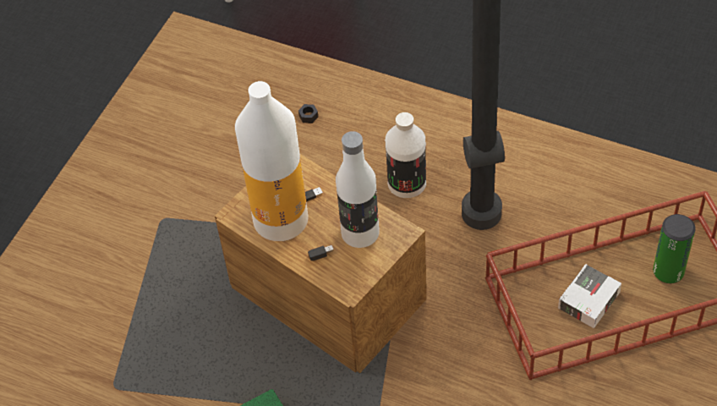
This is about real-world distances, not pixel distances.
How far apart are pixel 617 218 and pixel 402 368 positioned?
1.447 feet

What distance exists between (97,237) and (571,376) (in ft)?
2.827

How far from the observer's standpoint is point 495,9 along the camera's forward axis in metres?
2.002

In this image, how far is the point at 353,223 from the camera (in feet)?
6.885

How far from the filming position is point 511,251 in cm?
228.6

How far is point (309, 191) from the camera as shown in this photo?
2.210m

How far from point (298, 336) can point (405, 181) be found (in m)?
0.339

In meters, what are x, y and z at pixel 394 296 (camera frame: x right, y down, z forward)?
(0.057, 0.149, 2.196)

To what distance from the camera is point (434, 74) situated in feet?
12.665

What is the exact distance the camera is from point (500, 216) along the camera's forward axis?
7.883 feet

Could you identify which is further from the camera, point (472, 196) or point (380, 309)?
point (472, 196)

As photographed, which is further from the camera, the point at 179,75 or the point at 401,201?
the point at 179,75

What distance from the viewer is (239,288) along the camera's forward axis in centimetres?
233.2

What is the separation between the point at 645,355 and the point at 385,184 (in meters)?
0.555

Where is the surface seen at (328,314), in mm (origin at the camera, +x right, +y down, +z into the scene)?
(-47, 174, 2154)

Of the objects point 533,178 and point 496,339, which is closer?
point 496,339

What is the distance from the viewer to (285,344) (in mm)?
2284

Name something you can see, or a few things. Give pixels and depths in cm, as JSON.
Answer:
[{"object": "nut", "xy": [308, 117], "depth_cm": 255.3}, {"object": "bottle", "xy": [406, 157], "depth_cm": 235.8}]
